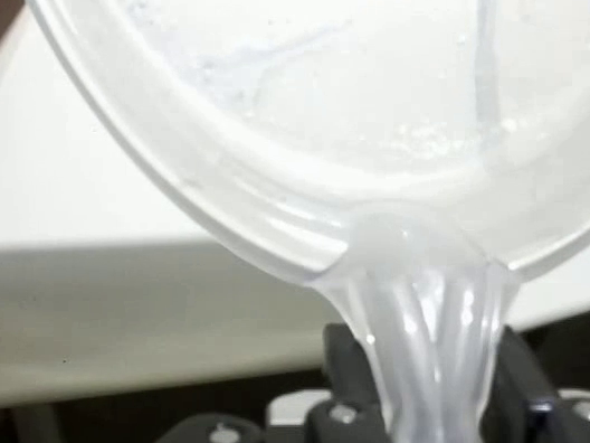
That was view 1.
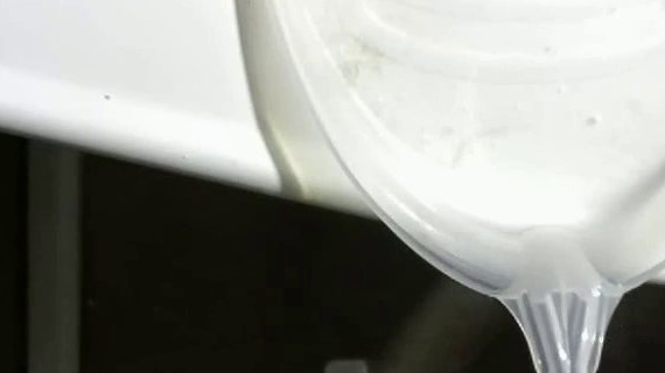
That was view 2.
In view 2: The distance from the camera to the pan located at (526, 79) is 12.9 inches.
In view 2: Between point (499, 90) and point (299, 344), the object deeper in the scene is point (299, 344).
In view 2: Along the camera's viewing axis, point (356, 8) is 12.9 inches out.
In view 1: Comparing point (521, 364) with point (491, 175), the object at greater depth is point (491, 175).
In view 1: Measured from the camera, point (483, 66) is 8.5 inches away.
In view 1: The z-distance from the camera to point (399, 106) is 8.5 inches.
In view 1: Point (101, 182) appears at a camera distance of 18.0 inches.
